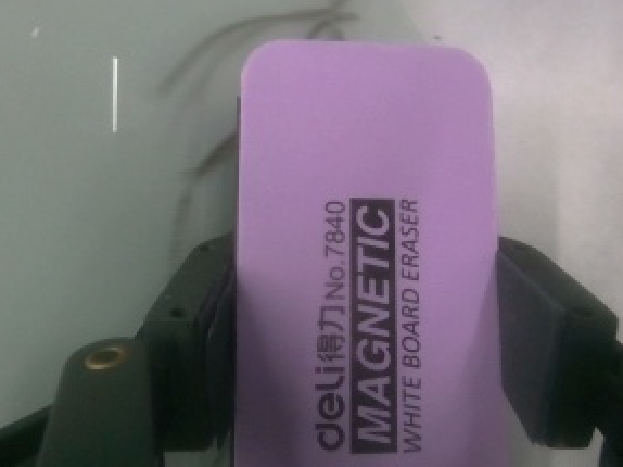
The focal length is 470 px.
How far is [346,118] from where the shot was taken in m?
0.081

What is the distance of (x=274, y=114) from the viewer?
81mm

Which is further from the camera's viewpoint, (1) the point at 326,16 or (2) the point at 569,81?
(2) the point at 569,81

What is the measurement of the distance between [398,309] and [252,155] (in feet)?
0.115

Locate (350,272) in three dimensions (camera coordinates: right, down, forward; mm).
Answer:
(6, 6, 77)

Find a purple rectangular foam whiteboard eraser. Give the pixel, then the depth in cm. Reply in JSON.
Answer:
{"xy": [365, 263], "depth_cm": 7.7}

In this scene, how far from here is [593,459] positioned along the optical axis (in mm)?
111

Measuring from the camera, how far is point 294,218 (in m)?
0.077

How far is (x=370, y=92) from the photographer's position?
0.270 ft

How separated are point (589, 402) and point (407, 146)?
4.8 centimetres

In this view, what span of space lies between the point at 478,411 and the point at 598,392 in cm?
1.8

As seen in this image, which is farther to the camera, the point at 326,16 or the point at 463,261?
the point at 326,16

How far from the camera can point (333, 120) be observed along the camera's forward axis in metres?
0.081

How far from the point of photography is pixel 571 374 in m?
0.065

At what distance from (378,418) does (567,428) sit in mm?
28

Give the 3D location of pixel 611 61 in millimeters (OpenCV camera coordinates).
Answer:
(108, -62, 169)

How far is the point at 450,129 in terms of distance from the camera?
8.3 centimetres
